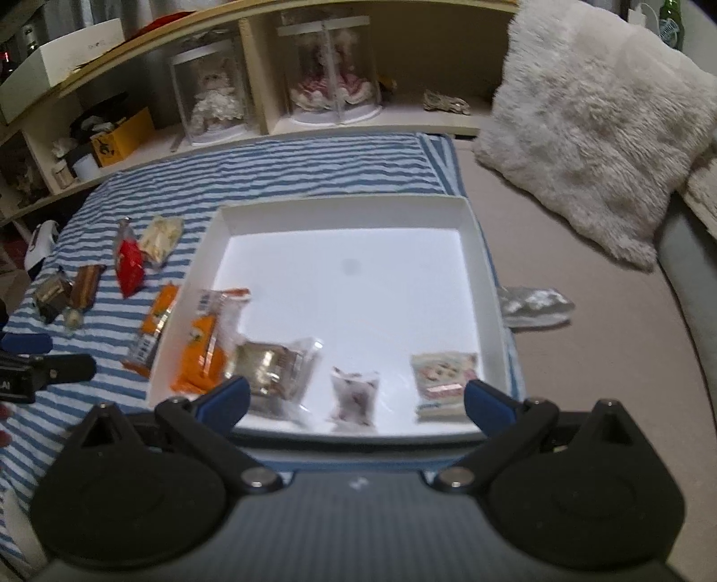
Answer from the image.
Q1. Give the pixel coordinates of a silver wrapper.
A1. (533, 305)

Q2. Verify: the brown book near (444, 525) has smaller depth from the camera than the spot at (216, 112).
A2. I can't find the brown book in this picture.

